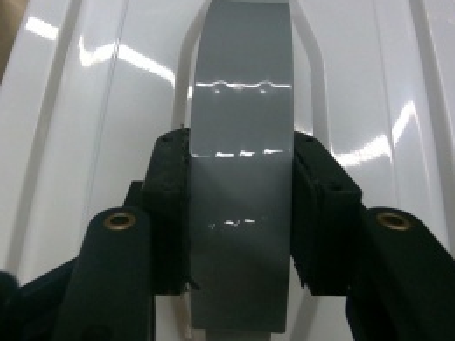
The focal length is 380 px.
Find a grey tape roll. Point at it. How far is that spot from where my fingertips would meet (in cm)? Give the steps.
Where the fingertips would meet: pixel (230, 156), depth ≈ 11.2 cm
Grey tape roll: pixel (244, 151), depth ≈ 8.6 cm
Ahead = object depth - fingertip depth = 8.6 - 11.2 = -2.6 cm
Right of the fingertips ≈ 0.1 cm
Down from the fingertips ≈ -0.3 cm
Total distance = sqrt(ahead^2 + right^2 + down^2) = sqrt((-2.6)^2 + 0.1^2 + (-0.3)^2) = 2.6 cm
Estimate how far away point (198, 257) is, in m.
0.09
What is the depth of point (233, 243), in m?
0.09
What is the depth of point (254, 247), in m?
0.09
